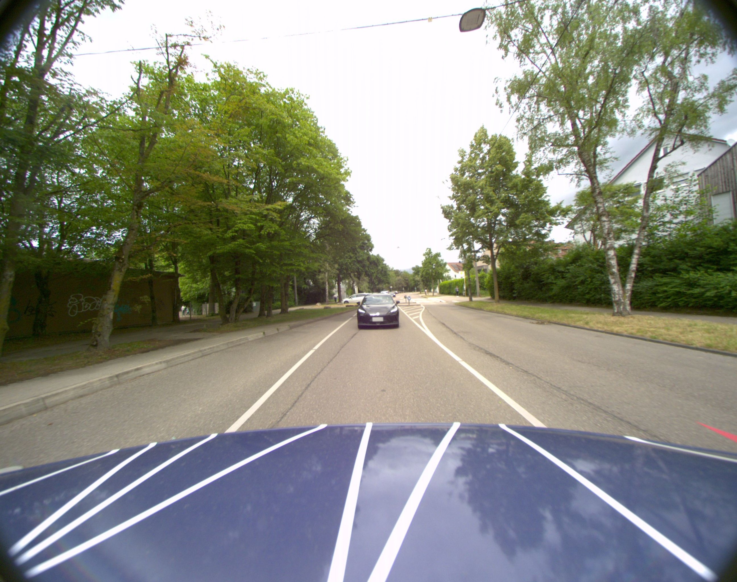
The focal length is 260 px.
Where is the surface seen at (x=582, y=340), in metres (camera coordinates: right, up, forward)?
(6.40, -1.39, 7.78)

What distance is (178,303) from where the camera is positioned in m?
18.0

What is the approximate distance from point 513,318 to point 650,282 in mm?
5754

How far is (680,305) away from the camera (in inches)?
404

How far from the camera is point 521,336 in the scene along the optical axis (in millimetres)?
8718

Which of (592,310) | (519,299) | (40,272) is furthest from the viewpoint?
(519,299)

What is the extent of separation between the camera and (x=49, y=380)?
5477 millimetres

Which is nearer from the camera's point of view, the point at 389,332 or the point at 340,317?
the point at 389,332

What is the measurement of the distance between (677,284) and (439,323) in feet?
30.1

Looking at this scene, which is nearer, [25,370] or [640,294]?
[25,370]

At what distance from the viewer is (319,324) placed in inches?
550

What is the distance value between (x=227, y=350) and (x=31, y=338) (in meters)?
10.4

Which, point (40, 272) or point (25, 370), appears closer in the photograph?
point (25, 370)

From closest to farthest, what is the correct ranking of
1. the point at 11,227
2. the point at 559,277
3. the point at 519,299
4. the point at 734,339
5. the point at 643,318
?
the point at 11,227, the point at 734,339, the point at 643,318, the point at 559,277, the point at 519,299

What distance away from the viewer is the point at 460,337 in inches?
350

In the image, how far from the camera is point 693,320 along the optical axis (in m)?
9.07

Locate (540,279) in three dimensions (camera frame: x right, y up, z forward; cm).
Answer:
(1283, 109, 1947)

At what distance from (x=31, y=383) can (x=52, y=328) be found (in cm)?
1202

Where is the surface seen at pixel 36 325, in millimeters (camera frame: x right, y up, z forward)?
(-14367, -1350, 11141)

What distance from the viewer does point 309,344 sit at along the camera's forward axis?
8.62m

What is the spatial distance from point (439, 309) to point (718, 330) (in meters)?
14.5

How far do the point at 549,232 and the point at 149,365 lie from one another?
70.8ft

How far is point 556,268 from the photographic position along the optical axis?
17661mm
